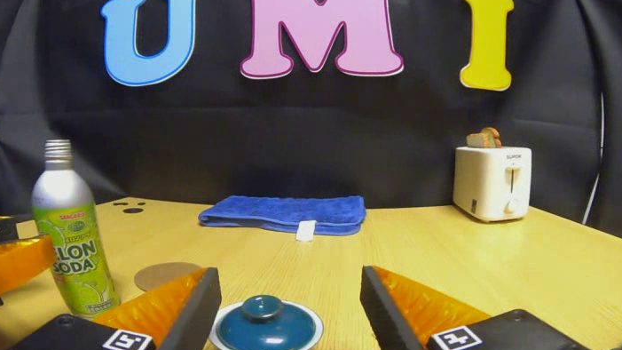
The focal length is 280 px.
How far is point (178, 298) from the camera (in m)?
0.107
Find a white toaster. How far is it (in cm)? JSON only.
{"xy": [492, 181], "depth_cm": 45.0}
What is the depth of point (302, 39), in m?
0.602
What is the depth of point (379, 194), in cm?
68.5
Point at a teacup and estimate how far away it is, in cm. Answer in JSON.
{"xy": [266, 333], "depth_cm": 13.7}
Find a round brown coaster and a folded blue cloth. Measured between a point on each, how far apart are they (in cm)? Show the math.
Round brown coaster: at (164, 274), depth ≈ 31.8 cm
Folded blue cloth: at (285, 213), depth ≈ 61.0 cm
Gap across the image ≈ 15.9 cm
Depth gap = 61.0 - 31.8 = 29.2 cm
Total distance = √(gap across the image² + depth gap²) = √(15.9² + 29.2²) = 33.2 cm
